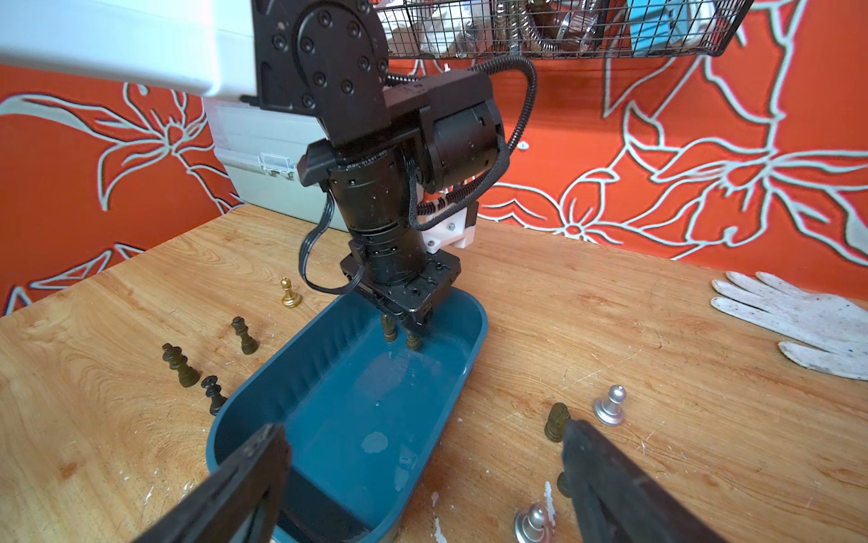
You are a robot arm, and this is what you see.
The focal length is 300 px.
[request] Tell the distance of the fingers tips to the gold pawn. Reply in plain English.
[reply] That's about 40.3 cm.
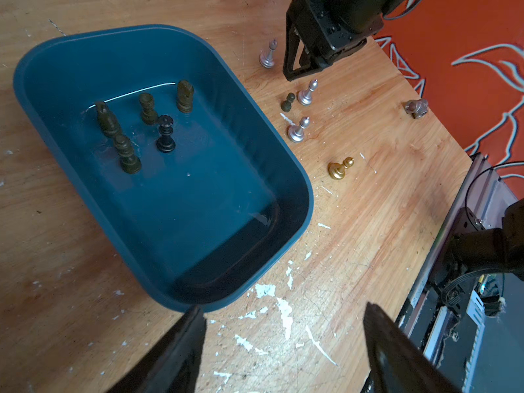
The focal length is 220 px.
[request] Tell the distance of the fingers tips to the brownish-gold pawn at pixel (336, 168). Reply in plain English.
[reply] That's about 24.9 cm.
